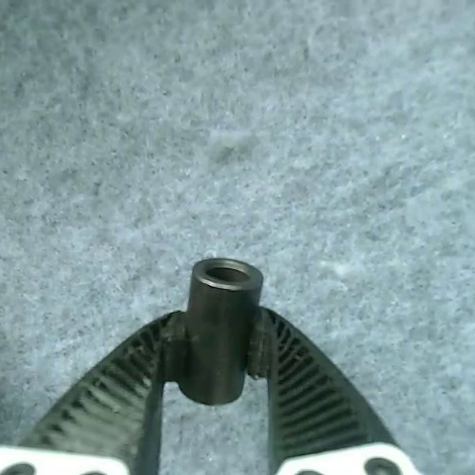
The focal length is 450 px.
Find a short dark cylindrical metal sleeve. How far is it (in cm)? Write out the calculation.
Location: (226, 287)
Edges: (202, 403), (232, 259)
Apparent span = √((232 − 202)² + (403 − 259)²) = 147 px
Physical span ≈ 3.8 cm
Distance from the camera = focal length × physical span ÷ apparent span = 450 × 3.8 ÷ 147 = 11.6 cm
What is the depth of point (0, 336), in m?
0.17
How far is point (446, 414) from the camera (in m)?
0.14
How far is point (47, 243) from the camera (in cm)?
17.1
